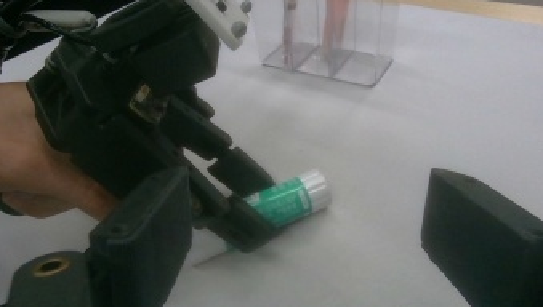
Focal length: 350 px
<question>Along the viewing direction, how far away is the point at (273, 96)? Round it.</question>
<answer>roughly 33 cm</answer>
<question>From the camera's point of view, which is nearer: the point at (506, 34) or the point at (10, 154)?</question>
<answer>the point at (10, 154)</answer>
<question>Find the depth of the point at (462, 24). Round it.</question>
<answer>roughly 38 cm</answer>
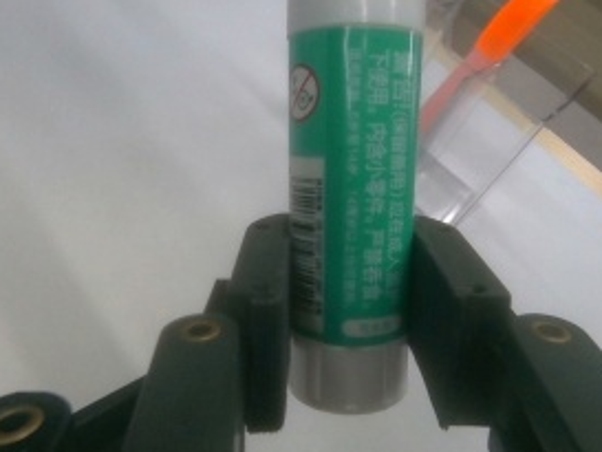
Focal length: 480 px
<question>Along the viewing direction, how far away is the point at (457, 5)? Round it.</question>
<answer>roughly 27 cm</answer>
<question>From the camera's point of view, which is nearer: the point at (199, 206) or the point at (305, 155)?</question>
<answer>the point at (305, 155)</answer>
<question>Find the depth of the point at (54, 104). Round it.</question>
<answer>roughly 24 cm</answer>
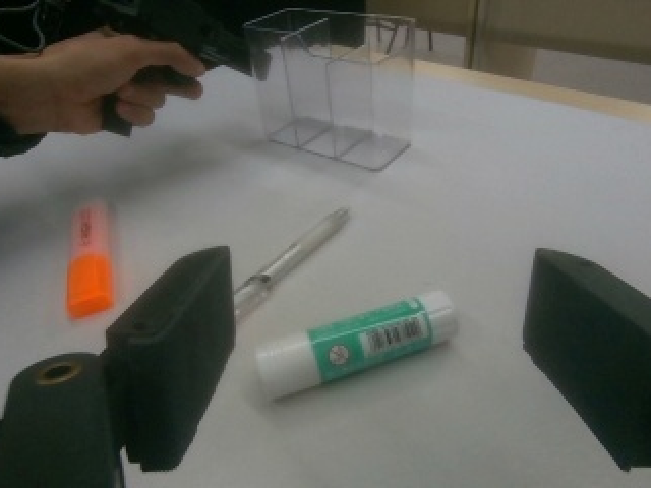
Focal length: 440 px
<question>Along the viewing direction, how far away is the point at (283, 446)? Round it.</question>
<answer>roughly 19 cm</answer>
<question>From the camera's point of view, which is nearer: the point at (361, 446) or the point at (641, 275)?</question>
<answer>the point at (361, 446)</answer>
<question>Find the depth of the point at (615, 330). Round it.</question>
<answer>roughly 7 cm</answer>
